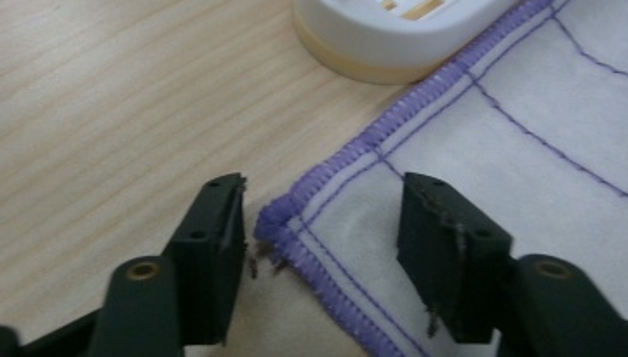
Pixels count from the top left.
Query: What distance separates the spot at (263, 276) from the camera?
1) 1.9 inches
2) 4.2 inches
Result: 2) 4.2 inches
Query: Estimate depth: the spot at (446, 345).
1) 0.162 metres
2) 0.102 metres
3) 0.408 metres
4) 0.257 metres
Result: 2) 0.102 metres
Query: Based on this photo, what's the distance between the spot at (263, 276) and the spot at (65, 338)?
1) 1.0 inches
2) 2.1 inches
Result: 2) 2.1 inches
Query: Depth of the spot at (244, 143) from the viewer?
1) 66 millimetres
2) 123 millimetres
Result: 2) 123 millimetres
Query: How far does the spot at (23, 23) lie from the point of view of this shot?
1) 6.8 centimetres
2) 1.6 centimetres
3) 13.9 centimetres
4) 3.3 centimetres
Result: 3) 13.9 centimetres
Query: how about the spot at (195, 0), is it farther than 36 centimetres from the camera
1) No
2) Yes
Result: 1) No
